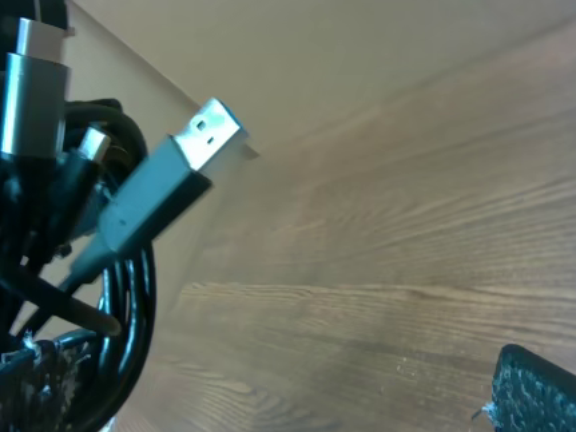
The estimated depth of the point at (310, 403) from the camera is 51.7 cm.
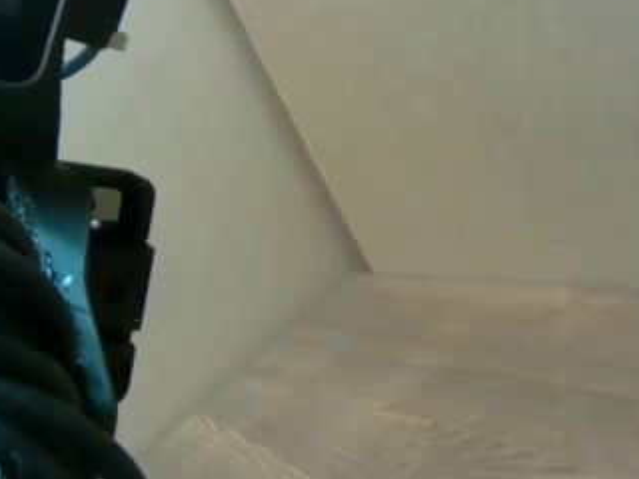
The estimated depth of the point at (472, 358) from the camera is 76.4 cm.
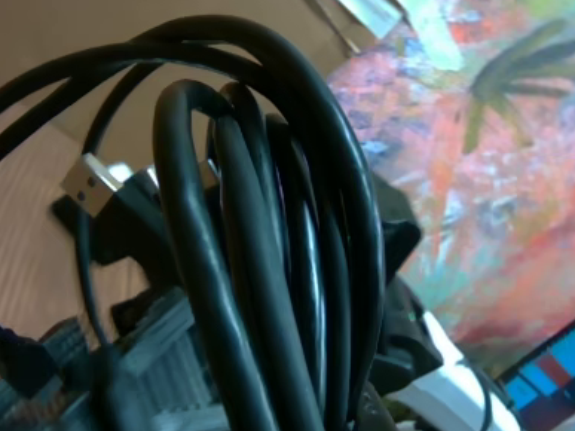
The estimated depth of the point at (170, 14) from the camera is 71.6 cm.
